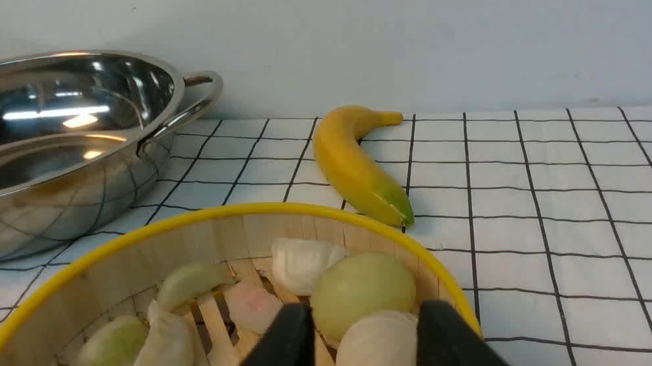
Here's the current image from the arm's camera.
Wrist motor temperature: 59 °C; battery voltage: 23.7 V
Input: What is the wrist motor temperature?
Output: 59 °C
Input: Which is at a greater distance from the camera, the steamer located at 207,214 or point 620,26?
Output: point 620,26
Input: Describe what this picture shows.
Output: A round yellow-rimmed basket with pale, food-like items in it sits on a white surface with a dark grid, with a banana and a shiny metal bowl nearby and dark gripper fingers at the bottom edge.
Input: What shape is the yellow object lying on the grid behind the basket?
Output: It is curved, like a crescent.
Input: Not the pixel distance, the real one: how far is the steamer located at 207,214 from point 518,139? Report lengths in inches.
Output: 11.6
